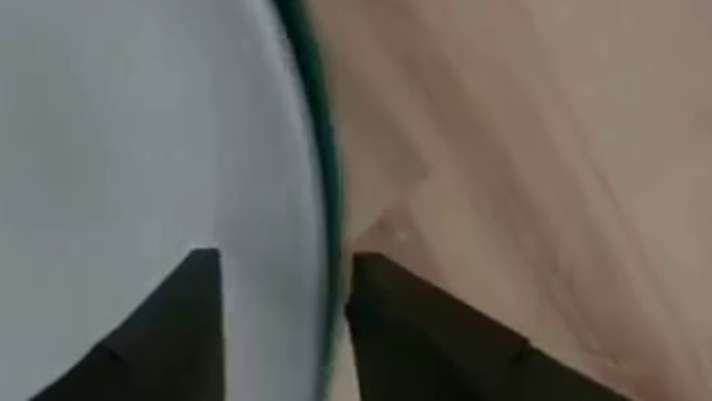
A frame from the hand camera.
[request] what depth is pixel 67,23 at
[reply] roughly 0.132 metres
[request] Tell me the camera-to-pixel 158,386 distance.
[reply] roughly 0.064 metres
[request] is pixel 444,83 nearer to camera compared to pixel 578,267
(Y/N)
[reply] Y
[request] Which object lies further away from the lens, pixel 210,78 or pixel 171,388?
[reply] pixel 210,78
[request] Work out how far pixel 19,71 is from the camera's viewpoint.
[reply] roughly 0.133 metres
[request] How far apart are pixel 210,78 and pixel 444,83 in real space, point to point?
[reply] roughly 0.065 metres
